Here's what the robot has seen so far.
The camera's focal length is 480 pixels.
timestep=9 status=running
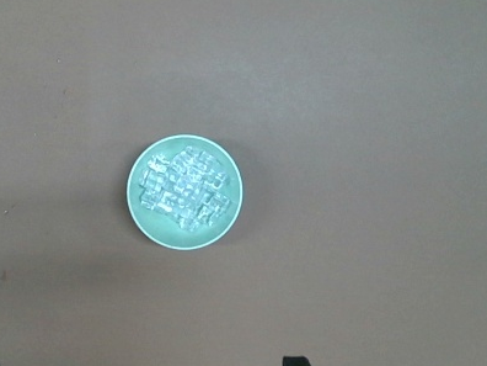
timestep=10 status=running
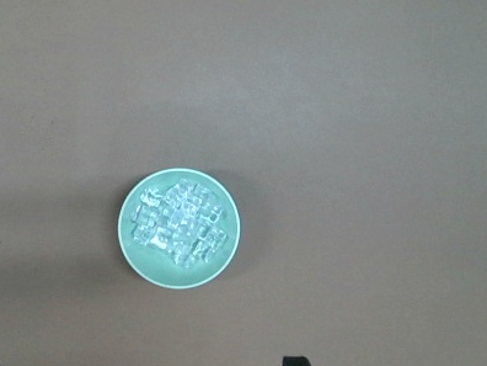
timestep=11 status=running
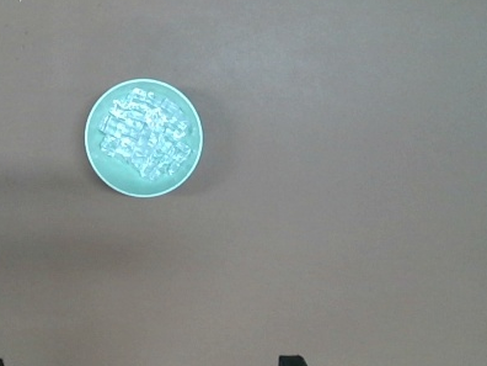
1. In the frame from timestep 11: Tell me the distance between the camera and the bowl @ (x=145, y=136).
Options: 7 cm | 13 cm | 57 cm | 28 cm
57 cm
